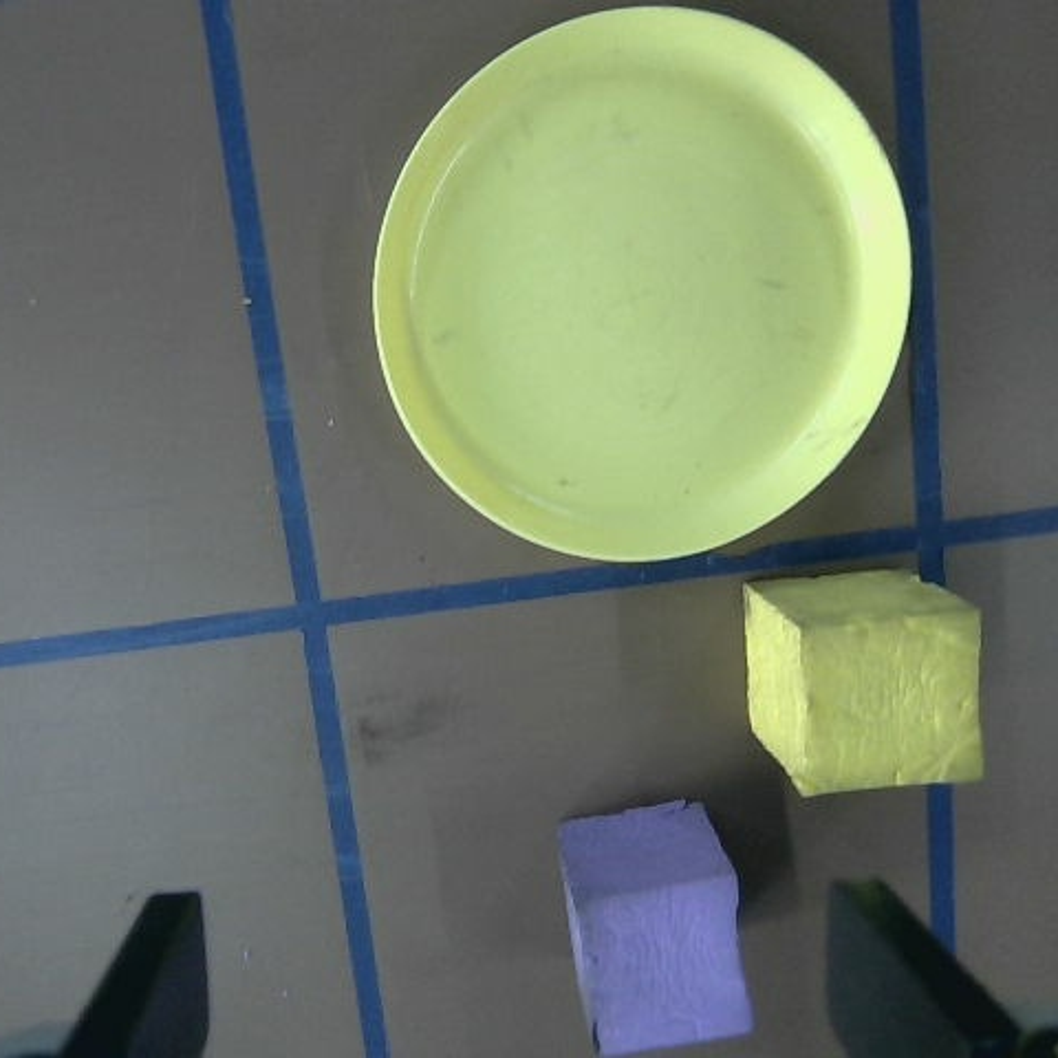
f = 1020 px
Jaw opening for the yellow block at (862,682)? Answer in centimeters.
8.3 cm.
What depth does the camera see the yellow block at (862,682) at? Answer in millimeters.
335 mm.
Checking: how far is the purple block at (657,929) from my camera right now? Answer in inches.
13.9 in.
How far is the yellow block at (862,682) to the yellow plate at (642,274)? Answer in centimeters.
15.9 cm.
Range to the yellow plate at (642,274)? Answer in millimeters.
366 mm.
